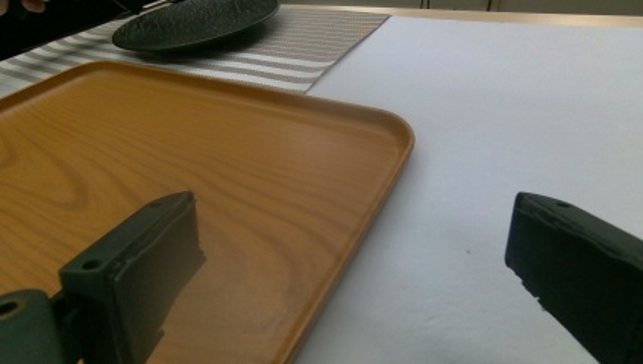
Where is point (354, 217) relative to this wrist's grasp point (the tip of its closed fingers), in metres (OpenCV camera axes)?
(0.009, 0.012, 0.060)

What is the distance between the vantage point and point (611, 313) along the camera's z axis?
0.065 m

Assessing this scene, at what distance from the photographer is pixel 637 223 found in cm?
15.7

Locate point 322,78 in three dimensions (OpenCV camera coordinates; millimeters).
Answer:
(1, -93, 296)

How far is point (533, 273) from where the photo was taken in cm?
8.3

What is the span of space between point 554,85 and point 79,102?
0.408m

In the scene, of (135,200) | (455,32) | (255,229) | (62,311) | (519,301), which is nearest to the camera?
(62,311)

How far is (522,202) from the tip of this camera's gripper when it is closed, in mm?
51

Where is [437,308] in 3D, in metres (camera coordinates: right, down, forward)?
(0.049, 0.054, 0.139)

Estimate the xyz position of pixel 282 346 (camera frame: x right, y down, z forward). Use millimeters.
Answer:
(-15, 66, 131)

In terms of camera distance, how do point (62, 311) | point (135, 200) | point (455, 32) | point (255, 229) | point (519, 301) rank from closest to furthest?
point (62, 311), point (519, 301), point (255, 229), point (135, 200), point (455, 32)

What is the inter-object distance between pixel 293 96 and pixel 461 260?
16.6 cm

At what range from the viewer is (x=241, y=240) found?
0.561 ft

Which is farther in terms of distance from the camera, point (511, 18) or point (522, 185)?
point (511, 18)

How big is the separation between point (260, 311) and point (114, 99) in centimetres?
26.6

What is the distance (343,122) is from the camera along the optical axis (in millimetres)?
232

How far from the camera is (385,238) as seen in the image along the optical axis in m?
0.166

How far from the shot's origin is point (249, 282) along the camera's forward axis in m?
0.153

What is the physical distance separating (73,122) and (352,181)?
0.832 ft

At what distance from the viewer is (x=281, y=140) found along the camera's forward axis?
0.228 metres

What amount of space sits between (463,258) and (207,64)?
1.023 feet

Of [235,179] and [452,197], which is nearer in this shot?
[452,197]

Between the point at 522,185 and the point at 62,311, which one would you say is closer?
the point at 62,311

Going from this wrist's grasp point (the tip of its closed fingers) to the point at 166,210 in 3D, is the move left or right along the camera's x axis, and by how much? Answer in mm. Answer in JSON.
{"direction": "left", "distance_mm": 45}

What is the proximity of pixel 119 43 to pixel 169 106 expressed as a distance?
17.2cm

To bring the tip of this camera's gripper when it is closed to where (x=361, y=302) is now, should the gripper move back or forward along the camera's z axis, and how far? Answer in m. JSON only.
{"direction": "forward", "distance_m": 0.032}

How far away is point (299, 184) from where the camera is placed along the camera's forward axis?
19.5 cm
